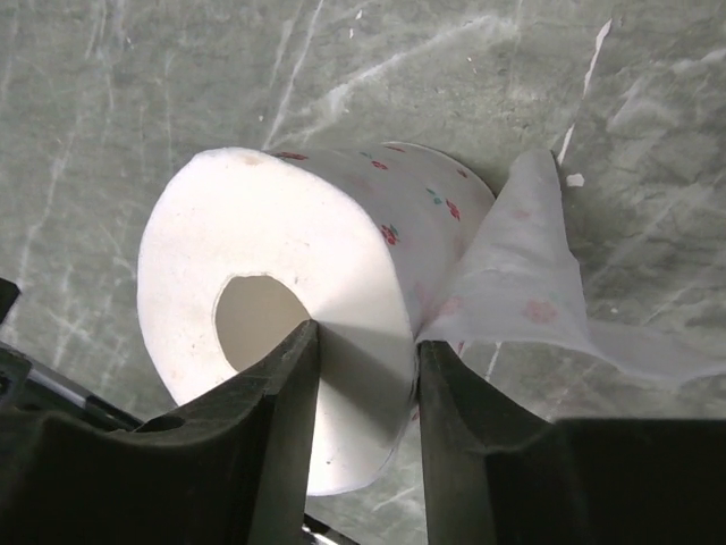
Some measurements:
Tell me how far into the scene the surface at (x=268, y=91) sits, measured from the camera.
Approx. 26.2 cm.

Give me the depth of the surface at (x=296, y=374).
Approx. 10.8 cm.

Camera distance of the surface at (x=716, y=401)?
Approx. 20.5 cm.

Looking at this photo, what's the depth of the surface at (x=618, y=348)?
Approx. 21.2 cm.

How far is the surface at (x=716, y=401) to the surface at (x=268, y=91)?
Approx. 26.0 cm.

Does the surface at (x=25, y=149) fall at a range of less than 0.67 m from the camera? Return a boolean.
True

